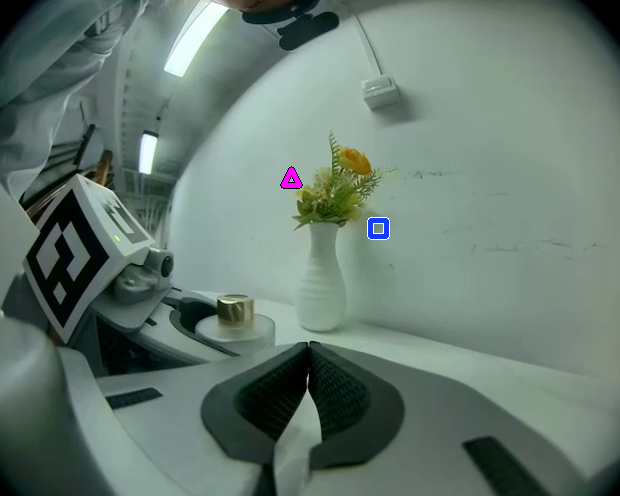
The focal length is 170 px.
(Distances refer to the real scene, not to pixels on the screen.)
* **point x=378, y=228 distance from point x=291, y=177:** 338 millimetres
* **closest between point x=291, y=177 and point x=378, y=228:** point x=378, y=228
